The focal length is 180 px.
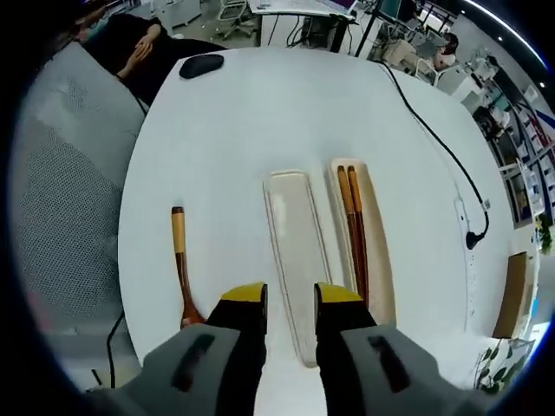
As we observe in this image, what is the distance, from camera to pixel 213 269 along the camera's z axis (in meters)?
0.178

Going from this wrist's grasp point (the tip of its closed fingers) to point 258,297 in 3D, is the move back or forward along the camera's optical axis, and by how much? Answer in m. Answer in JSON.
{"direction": "back", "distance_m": 0.040}

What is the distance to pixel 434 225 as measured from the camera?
0.227 m

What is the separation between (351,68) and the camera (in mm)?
344

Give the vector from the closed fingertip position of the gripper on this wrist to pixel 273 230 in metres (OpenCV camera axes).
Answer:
(-0.025, -0.024, 0.072)

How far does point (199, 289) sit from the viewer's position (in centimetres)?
16.8

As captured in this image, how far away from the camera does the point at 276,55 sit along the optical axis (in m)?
0.328

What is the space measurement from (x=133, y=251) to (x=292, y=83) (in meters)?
0.373

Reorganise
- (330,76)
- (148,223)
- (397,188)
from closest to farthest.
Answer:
(148,223)
(397,188)
(330,76)

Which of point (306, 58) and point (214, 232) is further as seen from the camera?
point (306, 58)

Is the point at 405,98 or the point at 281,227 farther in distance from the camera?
the point at 405,98

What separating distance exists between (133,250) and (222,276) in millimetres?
131

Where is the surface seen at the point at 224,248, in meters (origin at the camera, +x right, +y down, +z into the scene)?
(-0.068, 0.050, 0.187)

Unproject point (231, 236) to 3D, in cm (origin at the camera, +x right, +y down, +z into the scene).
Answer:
(-6.1, 3.7, 19.3)

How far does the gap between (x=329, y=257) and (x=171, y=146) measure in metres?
0.262

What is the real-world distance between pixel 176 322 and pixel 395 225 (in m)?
0.305

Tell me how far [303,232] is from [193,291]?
0.464 ft

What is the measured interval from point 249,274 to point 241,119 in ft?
0.701

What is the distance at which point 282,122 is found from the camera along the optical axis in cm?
25.3

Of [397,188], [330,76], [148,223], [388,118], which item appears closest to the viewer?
[148,223]

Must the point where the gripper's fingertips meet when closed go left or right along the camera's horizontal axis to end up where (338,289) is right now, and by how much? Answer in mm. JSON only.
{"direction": "right", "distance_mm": 19}

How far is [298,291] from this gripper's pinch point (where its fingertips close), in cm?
6.6

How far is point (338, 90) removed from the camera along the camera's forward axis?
299mm

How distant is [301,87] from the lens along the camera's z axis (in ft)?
0.949

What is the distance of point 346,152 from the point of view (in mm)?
247

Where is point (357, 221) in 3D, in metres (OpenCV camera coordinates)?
(0.083, 0.022, 0.202)

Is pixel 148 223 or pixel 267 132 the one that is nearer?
pixel 148 223
